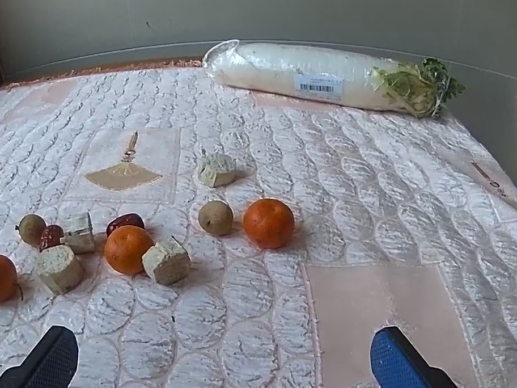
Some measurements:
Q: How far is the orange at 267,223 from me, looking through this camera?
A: ~225 millimeters
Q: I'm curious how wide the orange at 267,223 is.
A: ~34 millimeters
